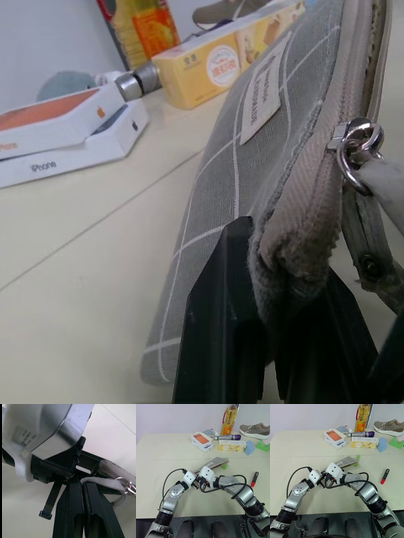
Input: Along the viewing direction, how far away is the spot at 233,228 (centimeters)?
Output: 7.9 cm
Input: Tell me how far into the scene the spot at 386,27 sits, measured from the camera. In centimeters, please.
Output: 9.5 cm
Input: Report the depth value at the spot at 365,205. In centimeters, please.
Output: 7.2 cm
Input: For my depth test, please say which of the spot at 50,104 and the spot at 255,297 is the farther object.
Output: the spot at 50,104
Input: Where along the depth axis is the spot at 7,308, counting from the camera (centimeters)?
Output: 20.3 cm
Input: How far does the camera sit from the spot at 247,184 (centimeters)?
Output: 12.1 cm
